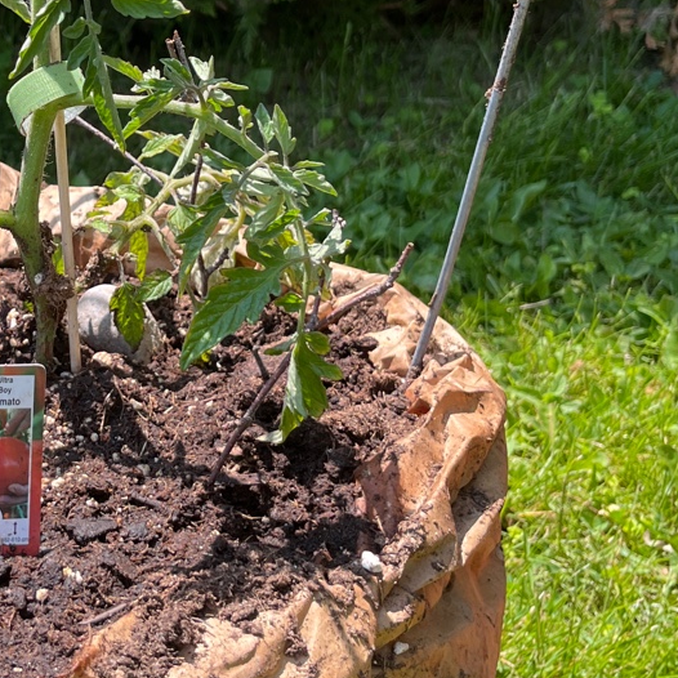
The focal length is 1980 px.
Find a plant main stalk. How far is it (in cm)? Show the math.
Location: (38, 240)
Endpoints: (32, 114), (47, 368)
Apparent span = sqrt((47 - 32)^2 + (368 - 114)^2) = 254 px
Real span ≈ 11.6 cm
Distance = focal length * real span / apparent span = 1980 * 11.6 / 254 = 90.4 cm
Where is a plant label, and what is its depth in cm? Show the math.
Location: (4, 456)
Endpoints: (3, 554), (5, 365)
Apparent span = sqrt((5 - 3)^2 + (554 - 365)^2) = 189 px
Real span ≈ 7.9 cm
Distance = focal length * real span / apparent span = 1980 * 7.9 / 189 = 82.8 cm
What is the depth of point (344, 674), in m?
0.769
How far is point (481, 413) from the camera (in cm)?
88.6
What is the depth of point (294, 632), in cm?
77.8
